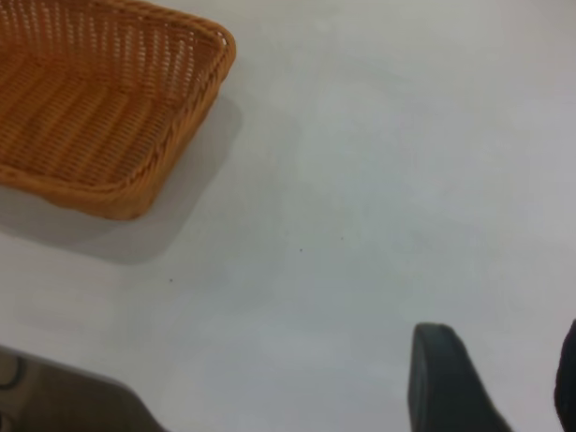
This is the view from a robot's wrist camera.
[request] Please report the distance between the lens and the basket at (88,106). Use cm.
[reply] about 51.9 centimetres
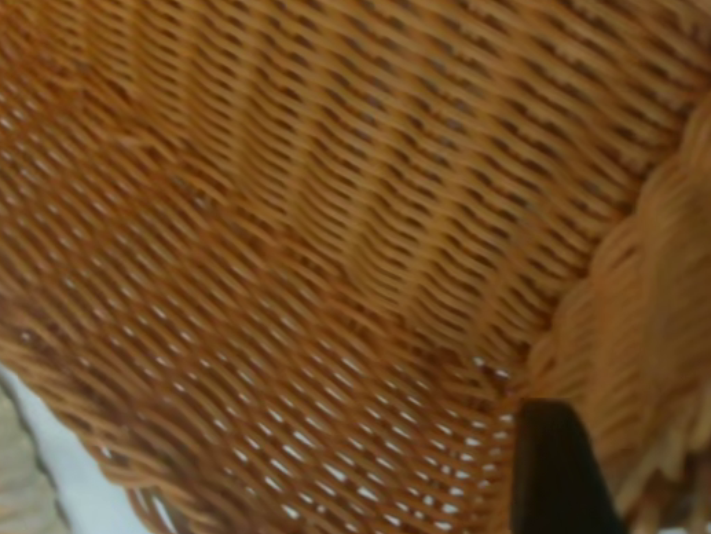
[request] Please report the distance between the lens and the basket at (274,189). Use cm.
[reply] about 26.3 centimetres
